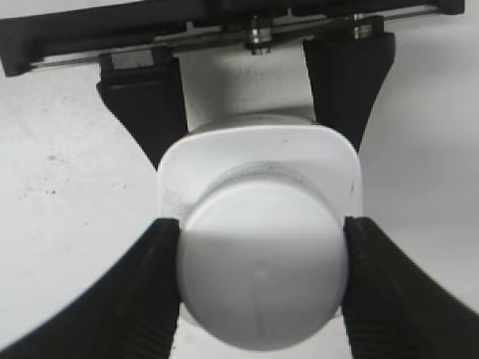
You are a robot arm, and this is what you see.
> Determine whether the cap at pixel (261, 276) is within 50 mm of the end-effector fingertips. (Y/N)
Y.
